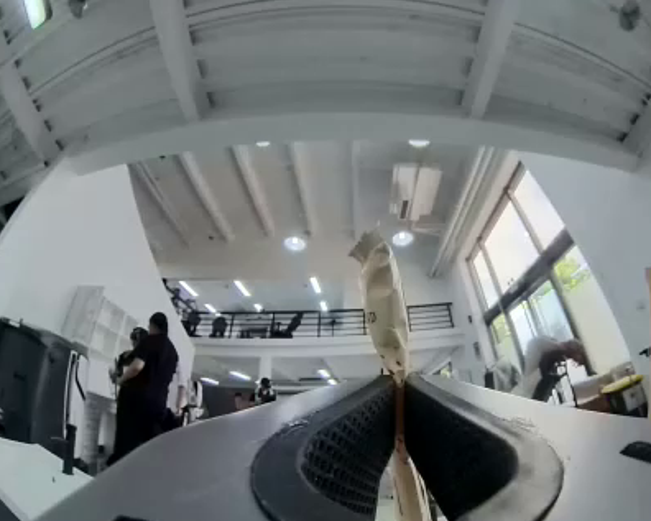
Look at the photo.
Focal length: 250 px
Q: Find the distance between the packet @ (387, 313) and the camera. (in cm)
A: 10 centimeters
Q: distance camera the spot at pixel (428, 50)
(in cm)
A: 115 centimeters
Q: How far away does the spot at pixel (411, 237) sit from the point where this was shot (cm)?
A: 574 centimeters
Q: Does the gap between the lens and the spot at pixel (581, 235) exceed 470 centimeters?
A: no
